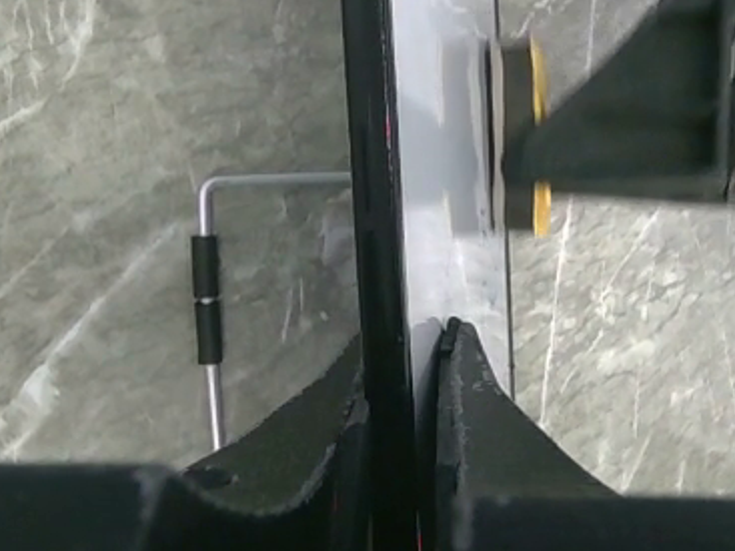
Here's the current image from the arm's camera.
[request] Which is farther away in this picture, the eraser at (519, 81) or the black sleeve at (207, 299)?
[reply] black sleeve
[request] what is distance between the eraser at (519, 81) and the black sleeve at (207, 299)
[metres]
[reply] 0.159
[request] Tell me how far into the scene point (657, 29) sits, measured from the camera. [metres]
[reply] 0.251
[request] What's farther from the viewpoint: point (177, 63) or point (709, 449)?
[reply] point (709, 449)
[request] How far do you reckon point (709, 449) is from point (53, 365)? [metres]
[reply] 0.406
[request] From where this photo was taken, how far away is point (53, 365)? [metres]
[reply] 0.317
